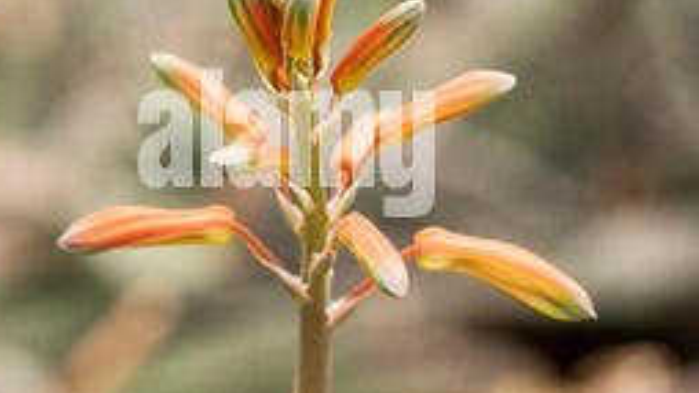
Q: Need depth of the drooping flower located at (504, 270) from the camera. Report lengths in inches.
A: Depth: 11.7 in.
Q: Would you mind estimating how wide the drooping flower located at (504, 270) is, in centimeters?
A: 0.6 cm
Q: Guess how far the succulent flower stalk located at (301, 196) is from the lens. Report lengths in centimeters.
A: 29.6 cm or so.
